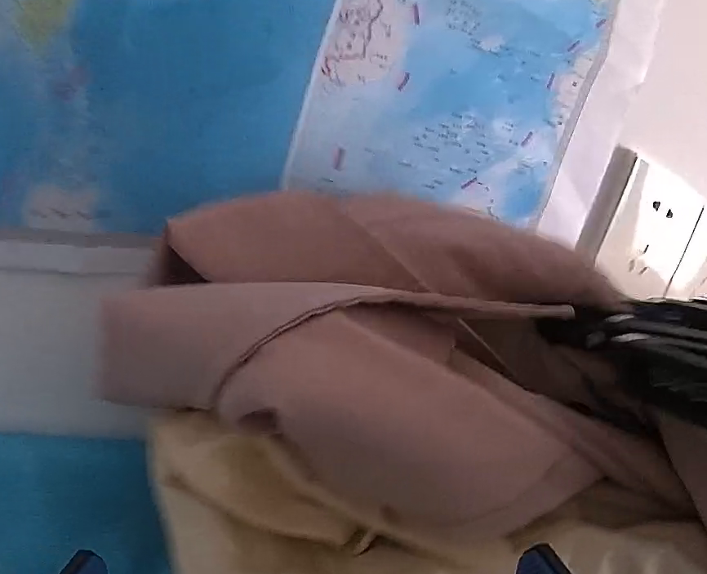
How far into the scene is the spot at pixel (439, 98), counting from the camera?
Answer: 9.0 inches
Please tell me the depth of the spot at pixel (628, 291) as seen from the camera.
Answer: 12.5 inches
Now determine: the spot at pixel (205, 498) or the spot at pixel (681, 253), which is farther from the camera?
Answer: The spot at pixel (681, 253)
